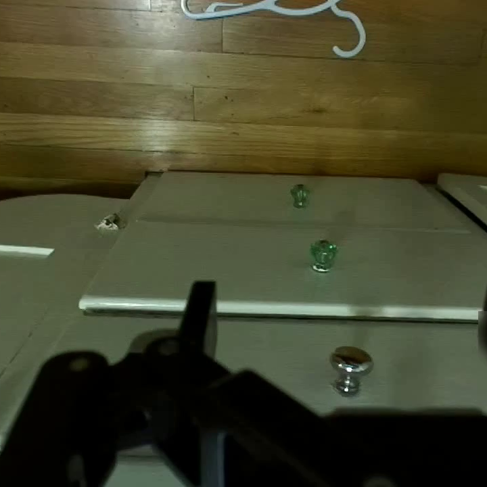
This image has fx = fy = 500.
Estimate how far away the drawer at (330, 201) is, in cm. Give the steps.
True size: about 45.1 cm
Edges: (149, 196), (442, 205)
Apparent size = sqrt((442 - 149)^2 + (205 - 196)^2) = 293 px
Distance from the camera = focal length * true size / apparent size = 500 * 45.1 / 293 = 77.0 cm
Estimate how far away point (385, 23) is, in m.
0.828
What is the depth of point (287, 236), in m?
0.616
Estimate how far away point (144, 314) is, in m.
0.452
